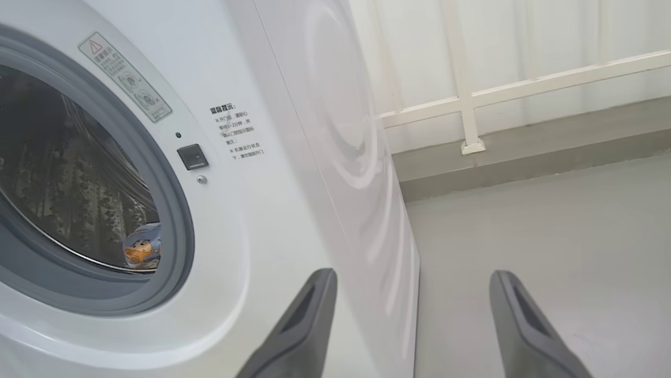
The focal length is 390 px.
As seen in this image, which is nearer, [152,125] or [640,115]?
[152,125]

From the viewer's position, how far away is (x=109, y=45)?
1.209ft

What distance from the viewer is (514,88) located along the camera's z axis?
1163mm

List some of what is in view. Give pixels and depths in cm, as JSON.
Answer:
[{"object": "white railing", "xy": [607, 64], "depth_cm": 109.3}]

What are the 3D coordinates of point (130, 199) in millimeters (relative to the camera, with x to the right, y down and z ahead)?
(-406, 27, 847)

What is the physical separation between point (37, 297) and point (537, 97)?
52.96 inches

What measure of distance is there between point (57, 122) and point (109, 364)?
468mm

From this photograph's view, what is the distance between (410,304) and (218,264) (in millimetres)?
394

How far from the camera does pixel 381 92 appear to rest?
129.6cm

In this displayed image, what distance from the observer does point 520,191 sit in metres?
1.058

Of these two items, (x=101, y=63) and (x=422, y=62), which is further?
(x=422, y=62)

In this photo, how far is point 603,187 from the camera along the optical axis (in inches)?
36.88

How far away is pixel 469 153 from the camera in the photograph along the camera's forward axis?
123.1 cm

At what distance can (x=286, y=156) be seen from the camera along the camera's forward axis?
0.357 metres

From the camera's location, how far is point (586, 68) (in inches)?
43.85

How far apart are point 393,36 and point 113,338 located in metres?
1.069

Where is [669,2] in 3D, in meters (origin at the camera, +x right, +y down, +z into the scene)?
(0.926, -0.532, 1.009)
